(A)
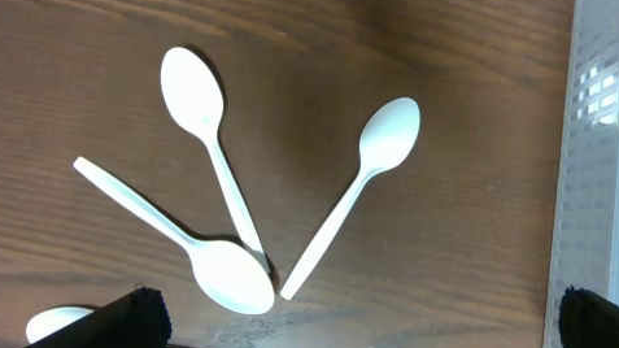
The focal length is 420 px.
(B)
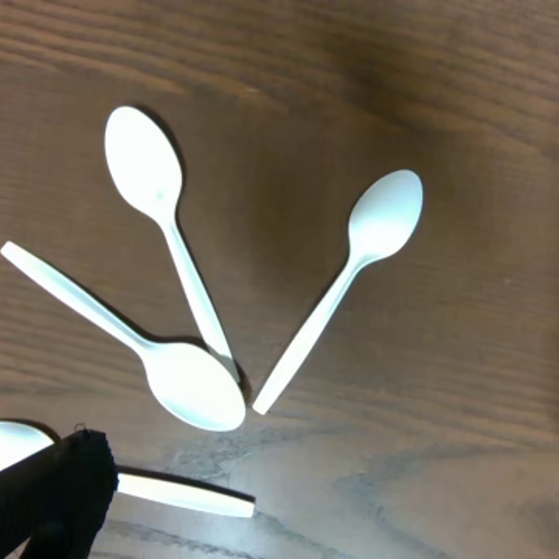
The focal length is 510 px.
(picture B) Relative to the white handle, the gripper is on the right.
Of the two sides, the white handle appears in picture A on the left.
